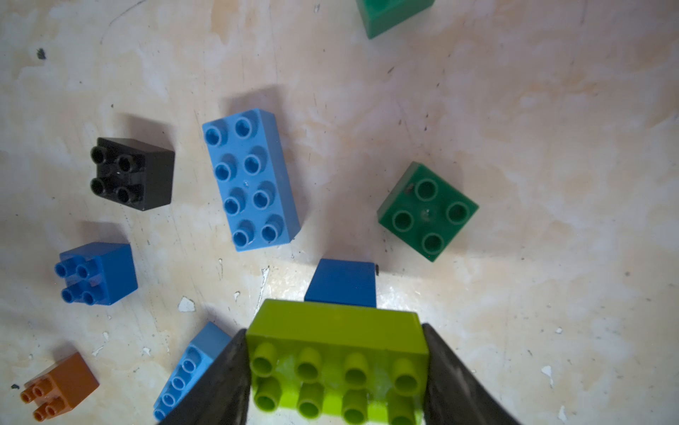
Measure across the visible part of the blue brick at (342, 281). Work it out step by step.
Physical size ≈ 3.2 cm
Opposite edges: (311, 279), (375, 285)
Size in pixels = √((375 − 311)² + (285 − 279)²) = 64 px
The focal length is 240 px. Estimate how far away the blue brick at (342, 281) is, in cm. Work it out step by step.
Depth = focal length × physical size / size in pixels = 240 × 3.2 / 64 = 12.0 cm
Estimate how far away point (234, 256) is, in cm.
15.1
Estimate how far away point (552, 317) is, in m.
0.127
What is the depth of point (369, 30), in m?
0.109
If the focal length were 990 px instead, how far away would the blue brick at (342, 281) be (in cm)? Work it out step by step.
Depth = focal length × physical size / size in pixels = 990 × 3.2 / 64 = 49.5 cm
